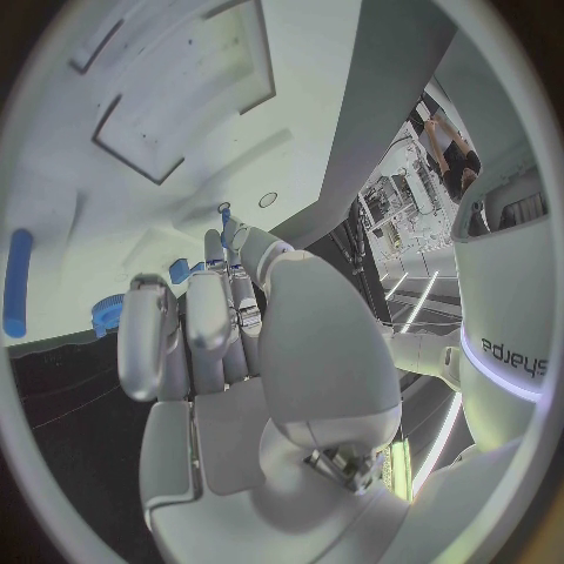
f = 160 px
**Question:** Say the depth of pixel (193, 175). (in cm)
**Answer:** Approximately 8.6 cm.

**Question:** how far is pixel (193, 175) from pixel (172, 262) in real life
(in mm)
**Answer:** Approximately 103 mm.

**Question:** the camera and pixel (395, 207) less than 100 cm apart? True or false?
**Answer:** False.

